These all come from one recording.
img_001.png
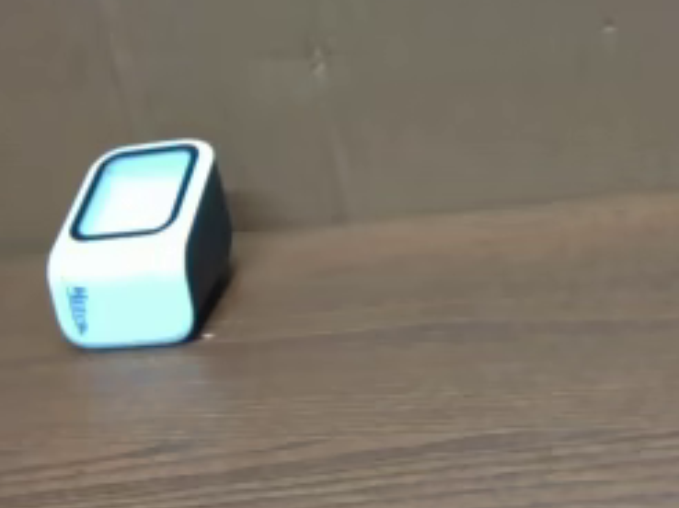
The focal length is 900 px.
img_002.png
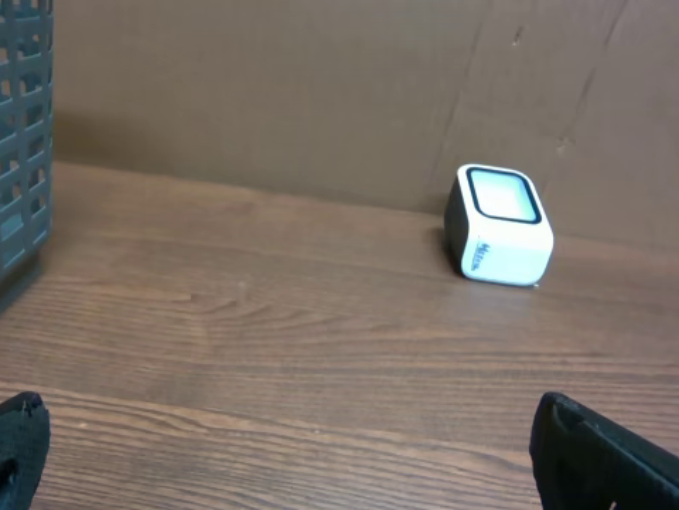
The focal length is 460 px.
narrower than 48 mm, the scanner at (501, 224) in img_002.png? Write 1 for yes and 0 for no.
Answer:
0
